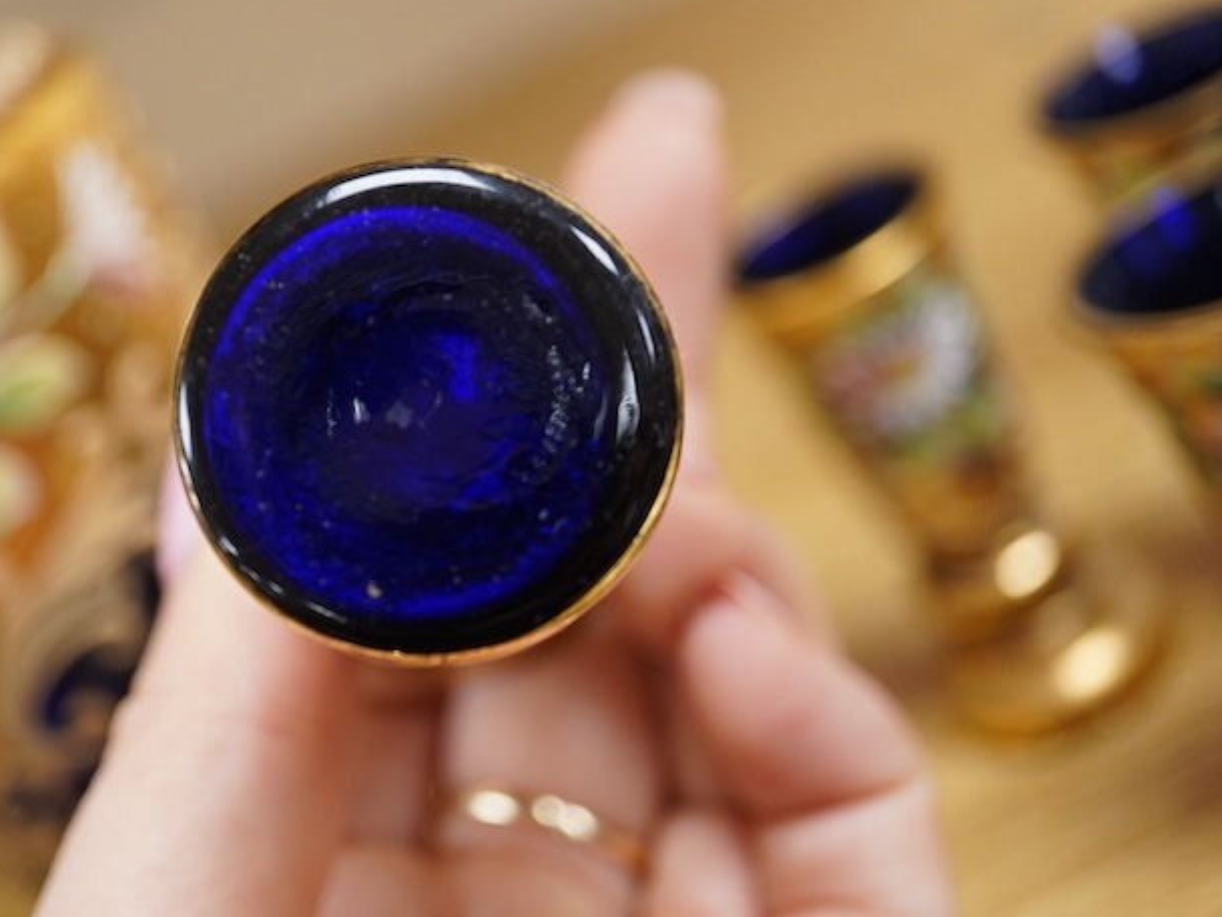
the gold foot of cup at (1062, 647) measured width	3 cm
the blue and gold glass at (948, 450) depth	31 cm
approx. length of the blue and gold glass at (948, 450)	7 cm
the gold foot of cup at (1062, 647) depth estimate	30 cm
